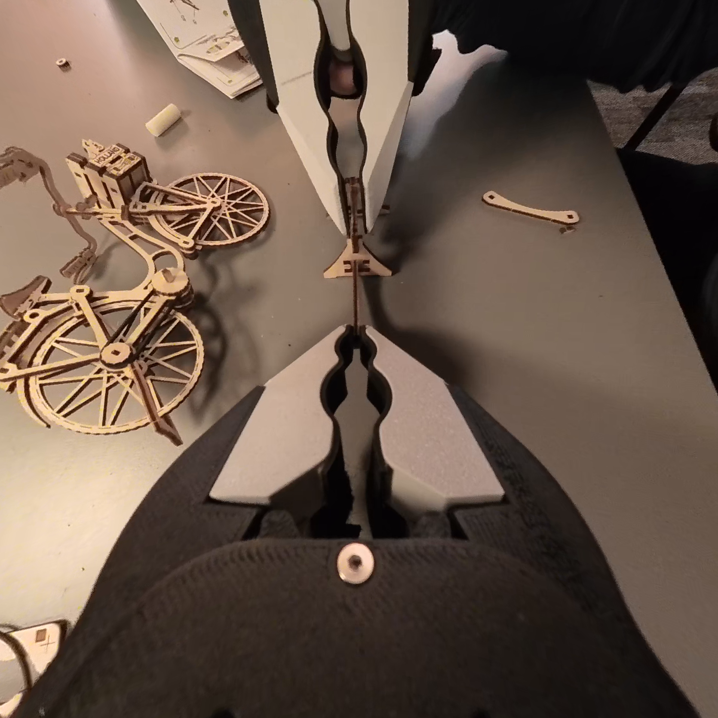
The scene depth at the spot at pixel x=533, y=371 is 16 centimeters.
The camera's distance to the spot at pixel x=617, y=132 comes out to 110 centimeters.
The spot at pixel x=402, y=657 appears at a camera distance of 4 centimeters.
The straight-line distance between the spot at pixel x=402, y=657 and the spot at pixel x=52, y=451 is 20 centimeters.
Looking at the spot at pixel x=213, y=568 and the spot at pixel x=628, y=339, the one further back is the spot at pixel x=628, y=339.
